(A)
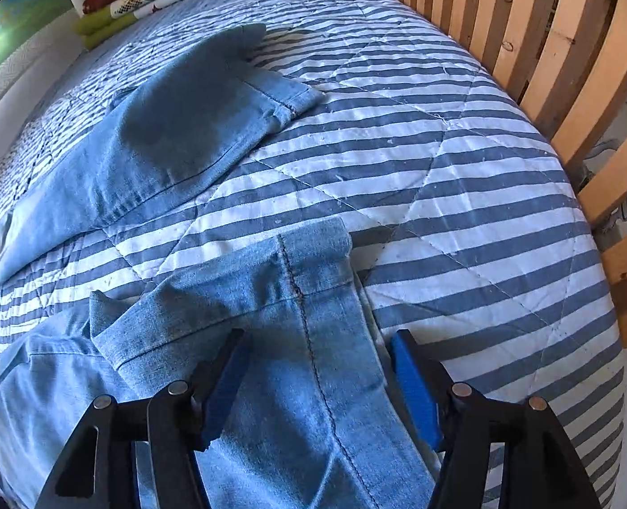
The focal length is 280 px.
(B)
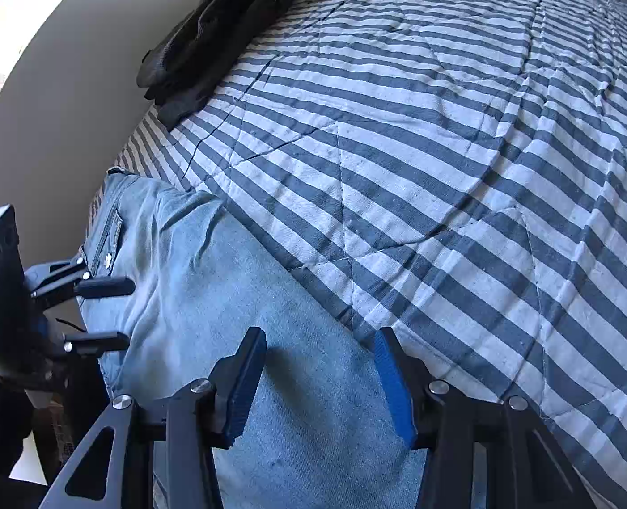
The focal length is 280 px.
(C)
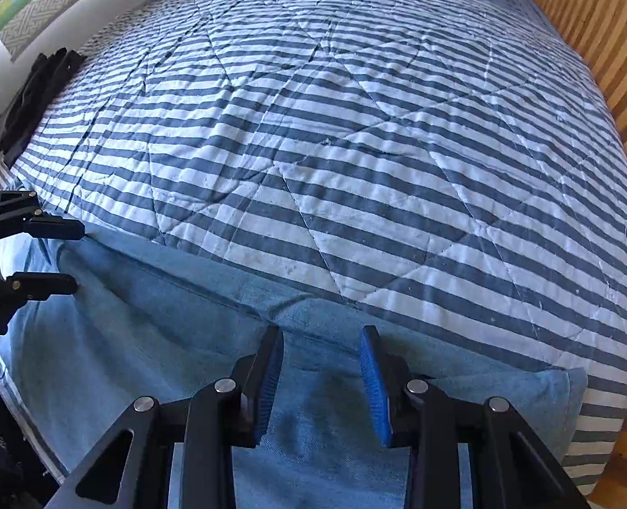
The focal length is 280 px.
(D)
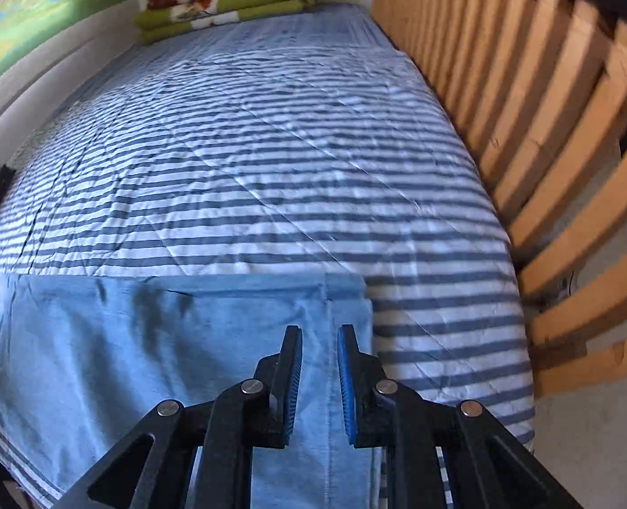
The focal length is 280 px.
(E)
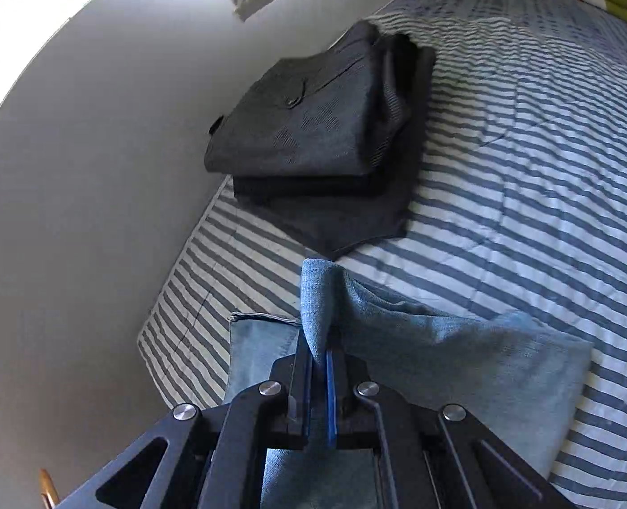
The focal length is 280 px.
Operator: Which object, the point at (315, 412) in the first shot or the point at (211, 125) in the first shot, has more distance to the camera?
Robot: The point at (211, 125) in the first shot.
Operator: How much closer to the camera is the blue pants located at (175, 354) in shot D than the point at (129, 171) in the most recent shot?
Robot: 0.144 metres.
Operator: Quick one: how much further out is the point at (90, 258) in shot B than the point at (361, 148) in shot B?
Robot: Approximately 0.147 metres.
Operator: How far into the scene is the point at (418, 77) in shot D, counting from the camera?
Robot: Approximately 0.417 metres.
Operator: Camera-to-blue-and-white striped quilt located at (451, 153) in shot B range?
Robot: Approximately 0.136 metres.
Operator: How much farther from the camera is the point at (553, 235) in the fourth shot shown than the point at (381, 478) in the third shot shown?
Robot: 0.092 metres.
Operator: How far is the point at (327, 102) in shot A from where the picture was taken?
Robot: Approximately 0.180 metres.
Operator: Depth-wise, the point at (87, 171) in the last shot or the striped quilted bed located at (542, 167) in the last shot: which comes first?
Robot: The striped quilted bed located at (542, 167) in the last shot.
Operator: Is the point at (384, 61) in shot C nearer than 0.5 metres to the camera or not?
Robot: Yes.
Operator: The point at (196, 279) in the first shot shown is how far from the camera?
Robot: Approximately 0.121 metres.
